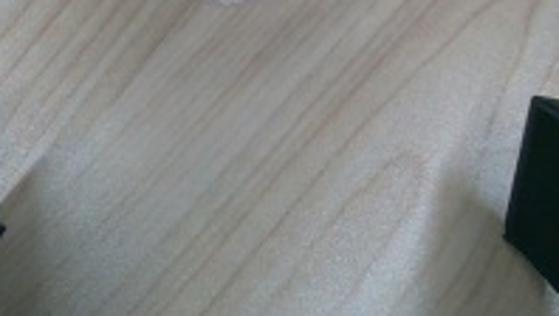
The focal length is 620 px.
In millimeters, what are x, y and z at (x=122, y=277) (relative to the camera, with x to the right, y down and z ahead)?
(-25, 19, 95)

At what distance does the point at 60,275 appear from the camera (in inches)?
3.69

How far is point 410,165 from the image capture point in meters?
0.108

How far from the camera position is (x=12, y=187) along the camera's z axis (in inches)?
3.86

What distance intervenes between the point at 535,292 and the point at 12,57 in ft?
0.317

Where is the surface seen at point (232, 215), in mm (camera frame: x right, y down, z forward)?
(-8, 9, 101)

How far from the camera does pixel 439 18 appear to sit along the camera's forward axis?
0.120m

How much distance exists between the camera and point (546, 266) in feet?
0.308

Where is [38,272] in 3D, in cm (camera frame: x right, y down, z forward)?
(-3.8, 1.8, 9.3)

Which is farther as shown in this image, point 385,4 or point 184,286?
point 385,4

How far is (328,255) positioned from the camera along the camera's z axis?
0.329 ft

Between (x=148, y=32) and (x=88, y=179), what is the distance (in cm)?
3.1

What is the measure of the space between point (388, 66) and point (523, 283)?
0.140 feet

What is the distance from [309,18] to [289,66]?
0.012 meters

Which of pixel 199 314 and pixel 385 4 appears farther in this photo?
pixel 385 4

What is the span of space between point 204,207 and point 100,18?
4.2cm

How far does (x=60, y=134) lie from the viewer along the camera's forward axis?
0.103m

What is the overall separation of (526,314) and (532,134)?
3.1 cm

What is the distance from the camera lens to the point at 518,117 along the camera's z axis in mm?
114

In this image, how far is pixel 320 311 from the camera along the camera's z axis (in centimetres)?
9.7
